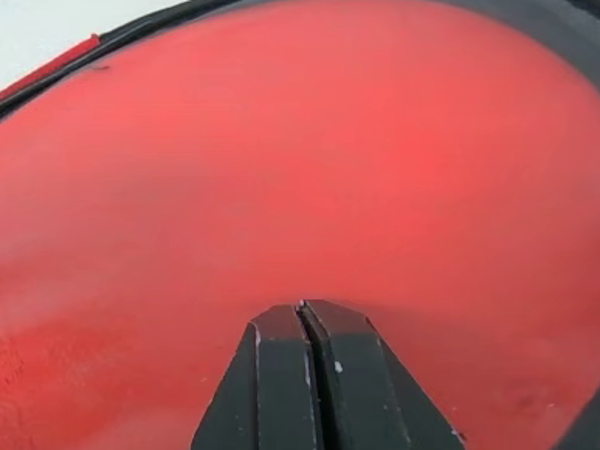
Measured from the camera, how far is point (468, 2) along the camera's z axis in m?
0.151

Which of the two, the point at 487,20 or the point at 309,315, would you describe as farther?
the point at 487,20

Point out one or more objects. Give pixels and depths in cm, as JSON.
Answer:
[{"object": "table tennis paddle", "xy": [362, 183], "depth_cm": 12.7}]

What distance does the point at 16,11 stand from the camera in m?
0.252

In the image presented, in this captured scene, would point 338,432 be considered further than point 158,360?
No

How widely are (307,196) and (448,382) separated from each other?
4.7cm

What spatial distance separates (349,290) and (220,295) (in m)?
0.025

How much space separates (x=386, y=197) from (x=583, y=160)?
3.6 cm

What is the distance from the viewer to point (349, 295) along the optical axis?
0.368 ft

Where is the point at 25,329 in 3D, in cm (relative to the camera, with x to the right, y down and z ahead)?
(-5.9, 2.3, 12.5)

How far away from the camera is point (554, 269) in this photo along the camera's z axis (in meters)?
0.109

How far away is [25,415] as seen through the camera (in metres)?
0.113

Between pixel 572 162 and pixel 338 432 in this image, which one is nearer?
pixel 338 432

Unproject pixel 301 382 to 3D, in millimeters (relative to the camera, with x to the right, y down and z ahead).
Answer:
(0, 19, 73)

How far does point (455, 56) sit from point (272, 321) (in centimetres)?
8.4

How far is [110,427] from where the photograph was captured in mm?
107

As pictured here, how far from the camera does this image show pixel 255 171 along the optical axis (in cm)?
13.4

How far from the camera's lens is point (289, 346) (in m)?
0.078
